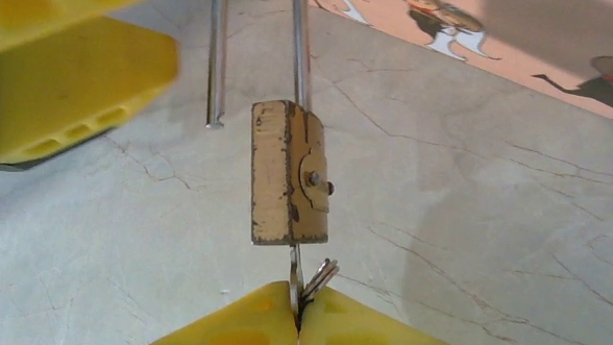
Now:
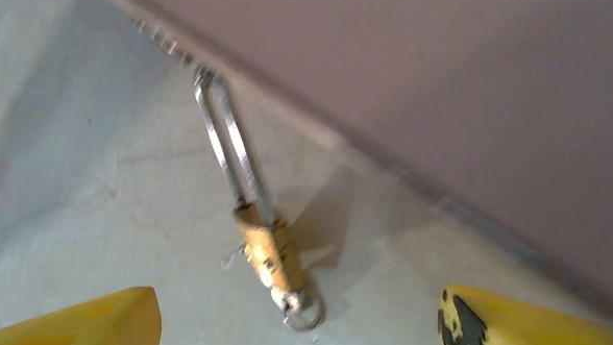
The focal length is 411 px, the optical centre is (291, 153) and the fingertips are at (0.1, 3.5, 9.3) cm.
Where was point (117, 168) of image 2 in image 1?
[129, 121]
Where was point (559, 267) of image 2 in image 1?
out of view
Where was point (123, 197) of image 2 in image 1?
[136, 151]
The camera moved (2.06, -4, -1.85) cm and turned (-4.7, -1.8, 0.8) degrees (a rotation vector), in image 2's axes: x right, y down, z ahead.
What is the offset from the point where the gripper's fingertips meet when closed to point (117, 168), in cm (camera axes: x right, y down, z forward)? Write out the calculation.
In image 1: (129, 121)
Lens distortion: small
With the camera's turn undone = (129, 121) rotated by (4.7, 1.8, -0.8) degrees = (142, 90)
Parallax in y = 90 - 168 = -78 px
Pixels from centre = 90 - 153 = -63 px
Depth = (focal length × move down - pixels from centre × move ahead) / parallax = (411 × (-4) - (-63) × (-1.85)) / (-78) = (-1644 - 116.55) / (-78) = -1760.55 / (-78) = 22.6 cm
Right of the camera = (x - centre x) × depth / focal length = (117 - 291) × 22.6 / 411 = -9.6 cm
Down from the camera = (y - centre y) × depth / focal length = (168 - 153) × 22.6 / 411 = 0.8 cm
From the fingertips = (right, down, depth) - fingertips = (-9.6, 0.8, 22.6) - (0.1, 3.5, 9.3) = (-9.7, -2.7, 13.3) cm
Between the fingers? no
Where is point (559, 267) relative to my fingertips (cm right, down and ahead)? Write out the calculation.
In image 1: out of view, so can't triangulate
Depth by eye ≈ 11.4 cm
Right of the camera = (x - centre x) × depth / focal length = (559 - 291) × 11.4 / 411 = 7.4 cm
Down from the camera = (y - centre y) × depth / focal length = (267 - 153) × 11.4 / 411 = 3.2 cm
From the fingertips = (right, down, depth) - fingertips = (7.4, 3.2, 11.4) - (0.1, 3.5, 9.3) = (7.3, -0.3, 2.1) cm
Between the fingers? no
